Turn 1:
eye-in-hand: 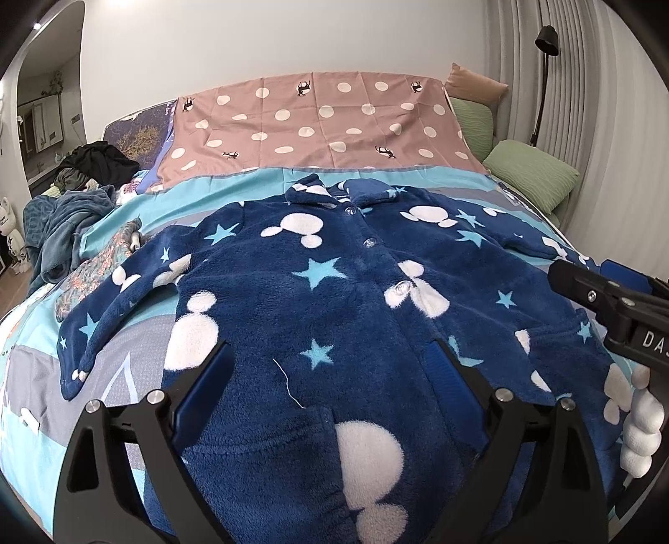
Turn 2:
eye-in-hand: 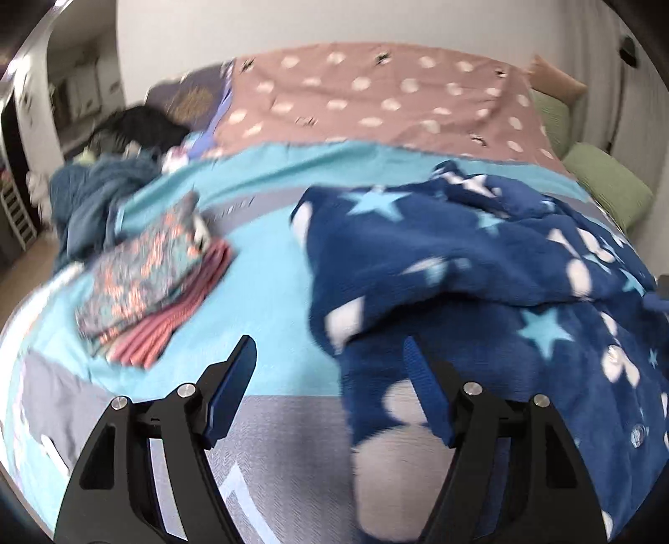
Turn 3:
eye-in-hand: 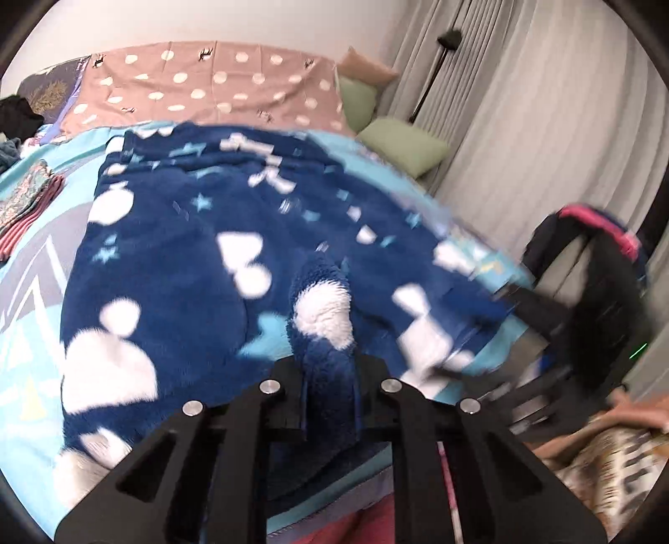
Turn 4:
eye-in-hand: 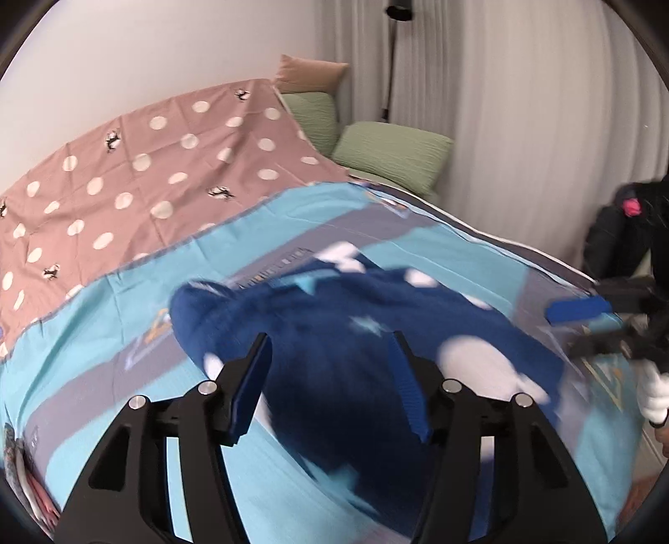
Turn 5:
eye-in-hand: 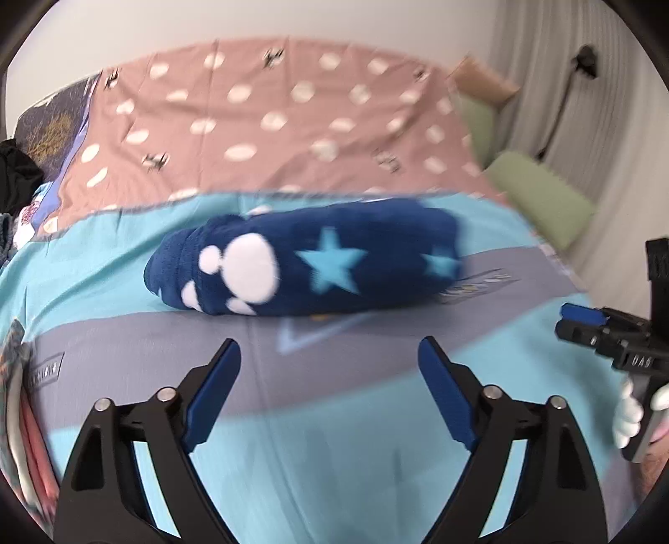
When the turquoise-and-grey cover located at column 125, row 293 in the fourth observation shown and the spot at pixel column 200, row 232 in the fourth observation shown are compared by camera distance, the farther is the spot at pixel column 200, row 232 in the fourth observation shown.
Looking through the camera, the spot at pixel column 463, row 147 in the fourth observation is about 967 millimeters away.
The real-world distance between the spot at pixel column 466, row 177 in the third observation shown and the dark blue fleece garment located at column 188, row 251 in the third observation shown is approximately 1402 millimeters.
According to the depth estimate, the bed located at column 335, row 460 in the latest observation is 128 millimeters from the camera.
